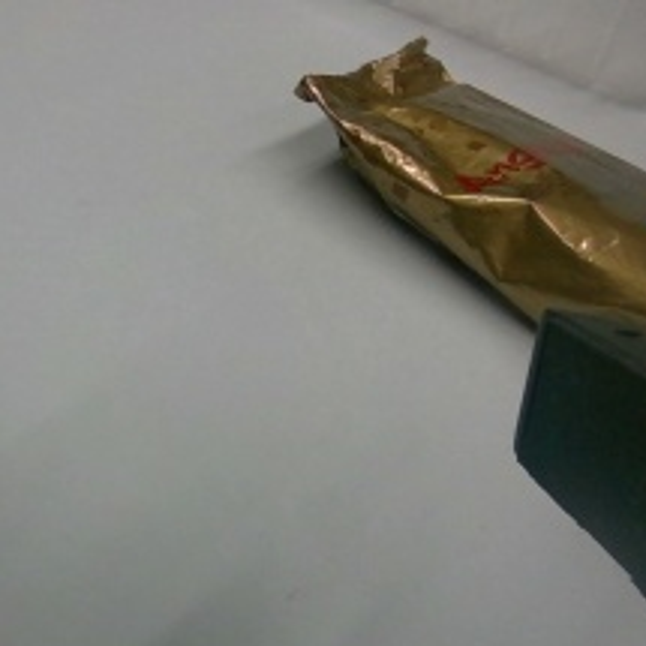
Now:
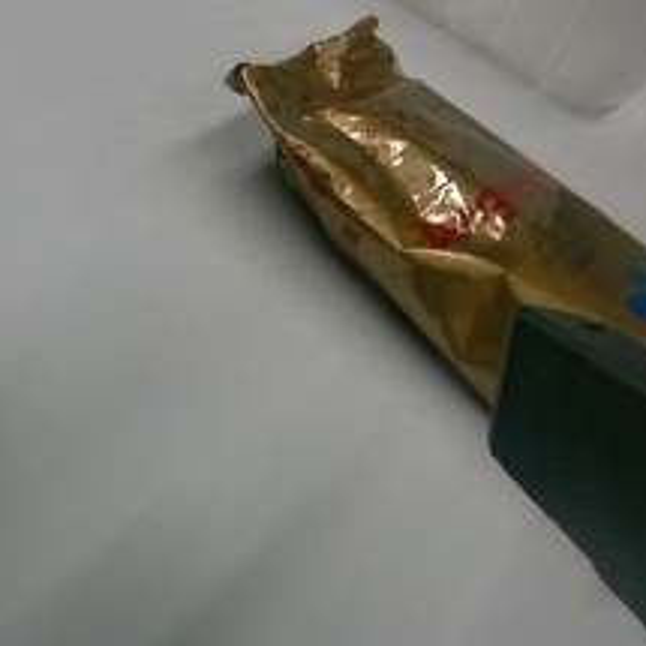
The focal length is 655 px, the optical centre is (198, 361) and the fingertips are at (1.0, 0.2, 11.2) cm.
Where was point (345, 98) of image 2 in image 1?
[398, 98]
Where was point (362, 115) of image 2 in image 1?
[410, 107]
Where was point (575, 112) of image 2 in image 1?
[629, 105]
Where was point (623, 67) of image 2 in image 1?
out of view
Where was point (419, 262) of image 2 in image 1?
[457, 204]
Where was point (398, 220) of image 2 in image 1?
[438, 175]
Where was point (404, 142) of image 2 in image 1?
[446, 123]
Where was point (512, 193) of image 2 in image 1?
[542, 151]
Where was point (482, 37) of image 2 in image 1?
[535, 54]
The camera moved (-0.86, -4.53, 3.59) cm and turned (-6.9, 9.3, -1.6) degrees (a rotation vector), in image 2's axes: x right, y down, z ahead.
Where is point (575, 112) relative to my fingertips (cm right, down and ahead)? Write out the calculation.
In image 1: (629, 105)
Lens distortion: small
Corrected for the turn = (629, 105) rotated by (6.9, -9.3, 1.6) degrees = (515, 48)
Parallax in y = 48 - 112 = -64 px
Pixels from centre = 48 - 361 = -313 px
Depth = (focal length · move down - pixels from centre · move ahead) / parallax = (655 · (-4.53) - (-313) · 3.59) / (-64) = (-2967.15 - (-1123.67)) / (-64) = -1843.48 / (-64) = 28.8 cm
Right of the camera ≈ 16.7 cm
Down from the camera ≈ -11.1 cm
Offset = (right, down, depth) - fingertips = (16.7, -11.1, 28.8) - (1.0, 0.2, 11.2) = (15.7, -11.3, 17.6) cm
If I closed now, would that point be between the fingertips? no
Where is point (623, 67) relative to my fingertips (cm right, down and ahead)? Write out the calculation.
In image 1: out of view, so can't triangulate
Depth ≈ 25.8 cm
Right of the camera ≈ 17.0 cm
Down from the camera ≈ -11.7 cm
Offset = (right, down, depth) - fingertips = (17.0, -11.7, 25.8) - (1.0, 0.2, 11.2) = (16.0, -11.9, 14.6) cm
If I closed now, would that point be between the fingertips? no
